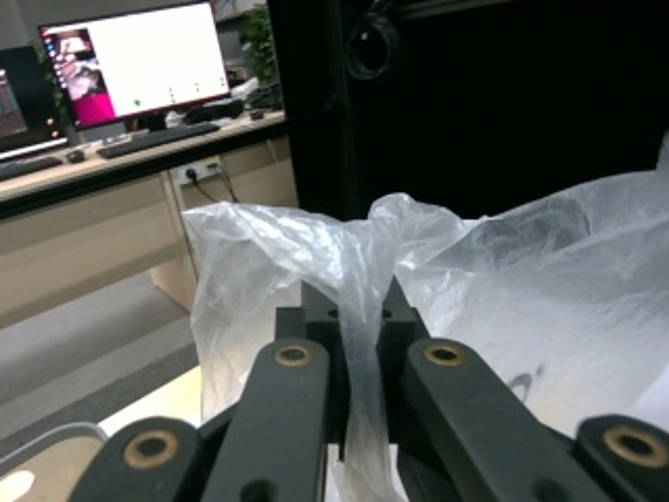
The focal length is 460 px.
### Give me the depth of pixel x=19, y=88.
It's 1564 mm away.

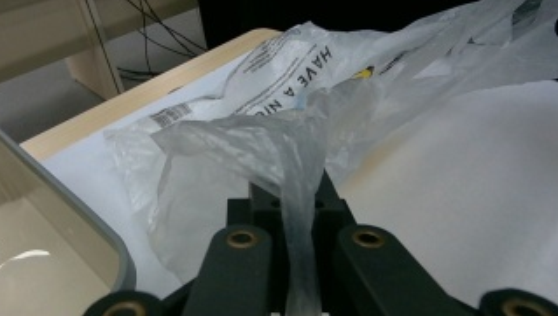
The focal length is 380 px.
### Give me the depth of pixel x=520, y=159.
It's 364 mm away.

